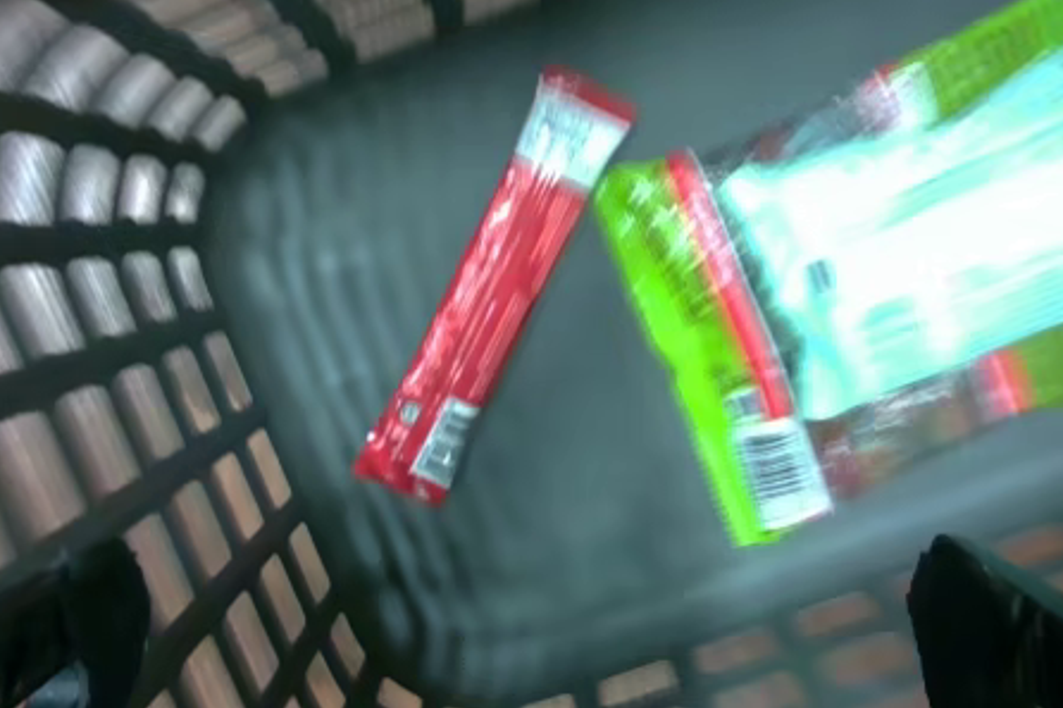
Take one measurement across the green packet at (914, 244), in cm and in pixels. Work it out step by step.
Real size ≈ 12.2 cm
Edges: (852, 90), (988, 425)
Size in the image = √((988 − 852)² + (425 − 90)²) = 362 px
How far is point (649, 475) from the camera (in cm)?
27.7
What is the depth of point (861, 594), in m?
0.27
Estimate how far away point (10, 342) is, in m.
0.17
